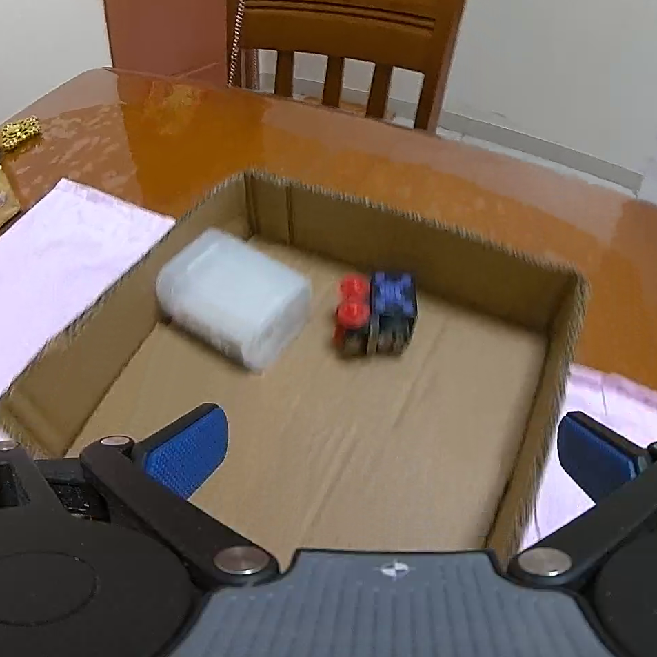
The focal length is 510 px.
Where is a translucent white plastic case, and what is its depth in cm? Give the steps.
Pixel: (236, 296)
Endpoints: (204, 342), (261, 252)
Size in the image = sqrt((261 - 204)^2 + (342 - 252)^2) = 107 px
Actual size ≈ 6.6 cm
Distance from the camera = focal length * actual size / size in the image = 510 * 6.6 / 107 = 31.5 cm
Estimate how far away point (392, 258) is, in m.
0.351
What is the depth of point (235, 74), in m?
0.767
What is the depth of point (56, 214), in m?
0.405
